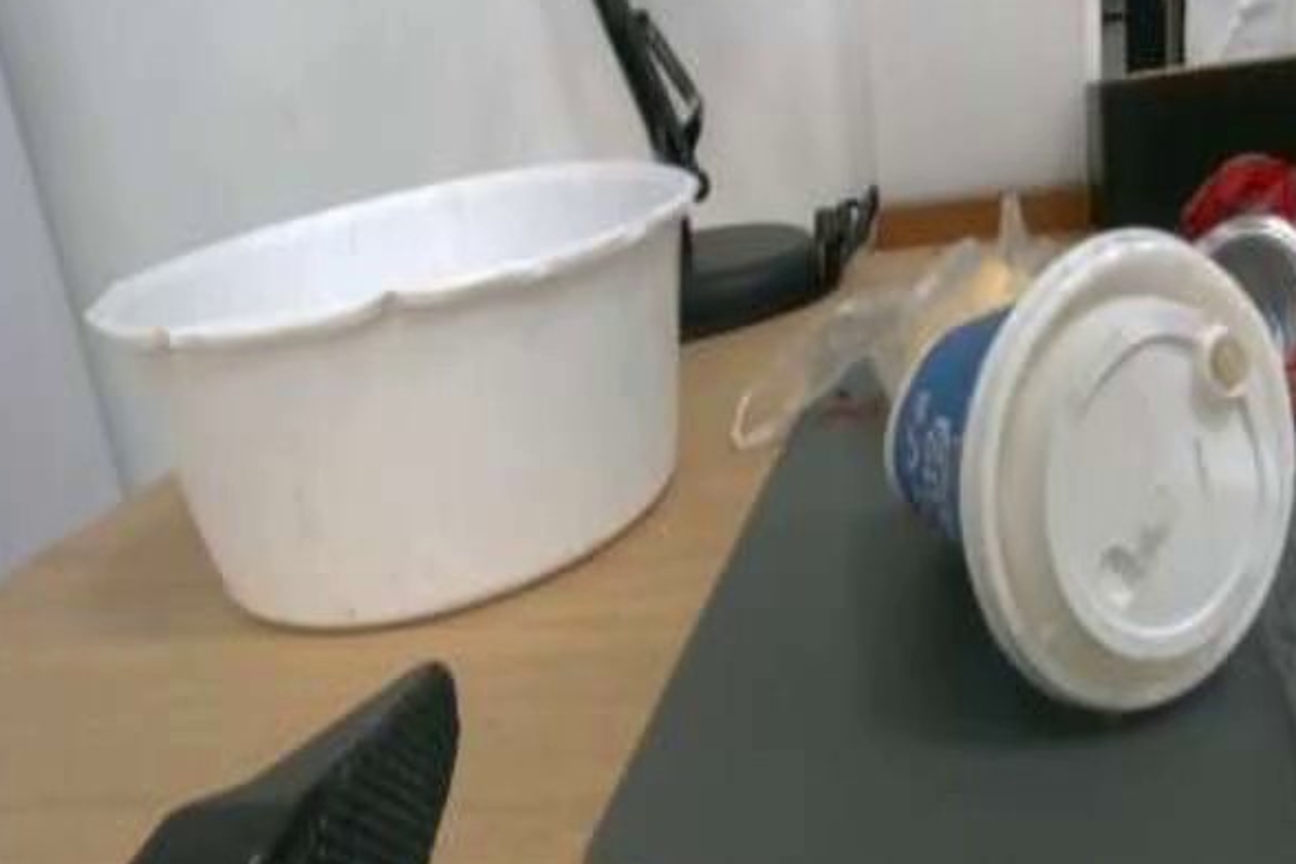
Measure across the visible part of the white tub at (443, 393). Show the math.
True size ≈ 18.3 cm
Opposite edges: (179, 469), (675, 328)
Size in the image = √((675 − 179)² + (469 − 328)²) = 516 px
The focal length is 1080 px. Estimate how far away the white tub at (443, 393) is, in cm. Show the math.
Depth = focal length × true size ÷ size in the image = 1080 × 18.3 ÷ 516 = 38.3 cm
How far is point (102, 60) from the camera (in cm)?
91.4
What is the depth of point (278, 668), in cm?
38.1
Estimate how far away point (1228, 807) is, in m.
0.243
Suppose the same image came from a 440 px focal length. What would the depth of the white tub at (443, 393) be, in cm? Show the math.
Depth = focal length × true size ÷ size in the image = 440 × 18.3 ÷ 516 = 15.6 cm
